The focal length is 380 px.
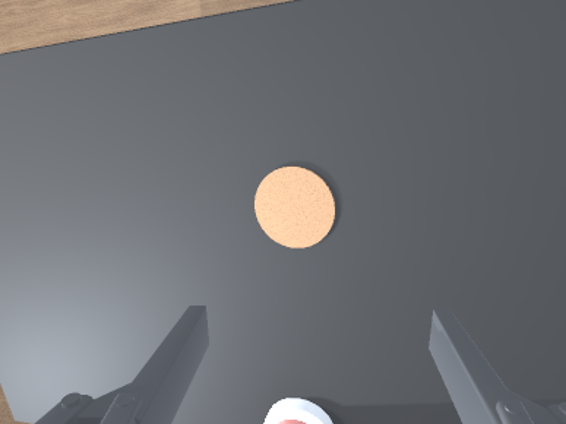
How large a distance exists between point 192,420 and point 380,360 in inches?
11.63

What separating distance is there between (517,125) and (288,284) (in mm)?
274

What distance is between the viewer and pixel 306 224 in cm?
39.4

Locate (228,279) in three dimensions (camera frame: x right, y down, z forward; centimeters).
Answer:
(-6.3, 8.1, 44.9)

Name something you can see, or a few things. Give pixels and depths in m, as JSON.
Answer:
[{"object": "coaster", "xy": [294, 206], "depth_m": 0.393}]

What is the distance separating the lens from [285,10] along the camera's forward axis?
352 millimetres

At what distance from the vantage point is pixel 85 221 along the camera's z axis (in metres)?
0.496

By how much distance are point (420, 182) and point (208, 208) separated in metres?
0.231

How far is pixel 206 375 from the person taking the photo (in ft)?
1.638

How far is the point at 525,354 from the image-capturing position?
0.355 meters

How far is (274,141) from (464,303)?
25.4 centimetres

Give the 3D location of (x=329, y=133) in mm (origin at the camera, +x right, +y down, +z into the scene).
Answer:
(46, -76, 367)

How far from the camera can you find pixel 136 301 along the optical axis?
1.655 feet

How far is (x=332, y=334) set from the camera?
422mm

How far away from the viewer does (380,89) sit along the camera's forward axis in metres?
0.341
